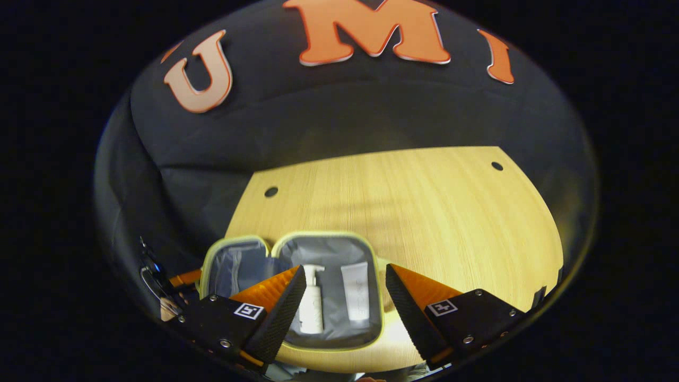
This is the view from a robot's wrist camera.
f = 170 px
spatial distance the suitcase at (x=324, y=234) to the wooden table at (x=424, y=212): 267 millimeters
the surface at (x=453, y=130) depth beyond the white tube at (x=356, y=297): 186 millimeters
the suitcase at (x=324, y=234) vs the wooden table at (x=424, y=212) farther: The wooden table
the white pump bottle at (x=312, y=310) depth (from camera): 247 millimeters
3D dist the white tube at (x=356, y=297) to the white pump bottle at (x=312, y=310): 91 millimeters
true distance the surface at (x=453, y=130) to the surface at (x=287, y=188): 641 millimeters
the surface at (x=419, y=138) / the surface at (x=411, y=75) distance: 265 millimeters
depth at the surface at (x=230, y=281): 314 millimeters
